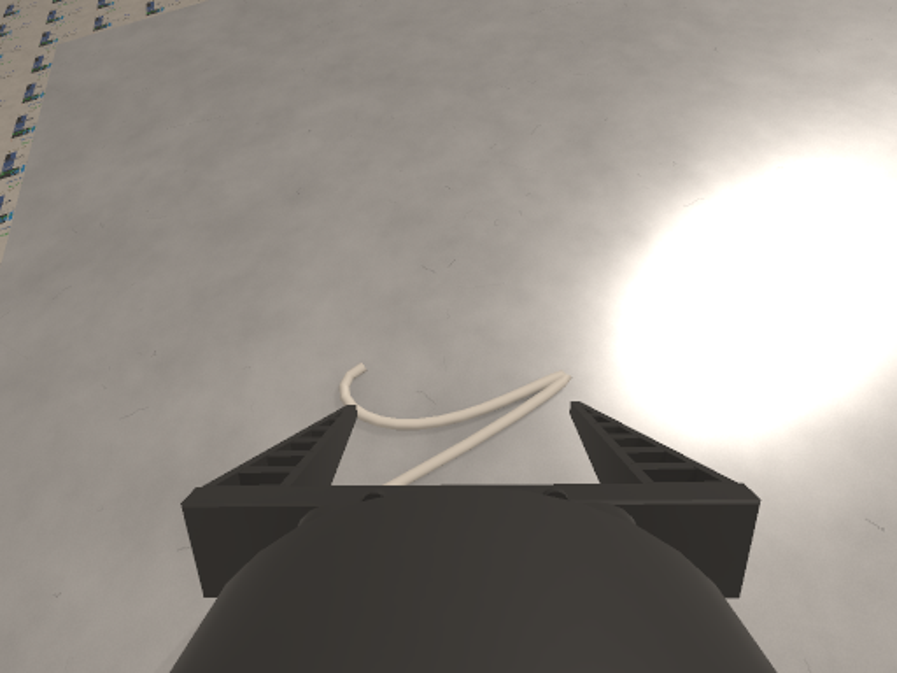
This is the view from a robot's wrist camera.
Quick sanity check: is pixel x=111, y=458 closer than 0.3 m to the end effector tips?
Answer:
yep
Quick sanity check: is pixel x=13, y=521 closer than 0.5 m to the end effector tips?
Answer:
yep
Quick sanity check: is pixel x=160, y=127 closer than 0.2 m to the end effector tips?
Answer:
nope
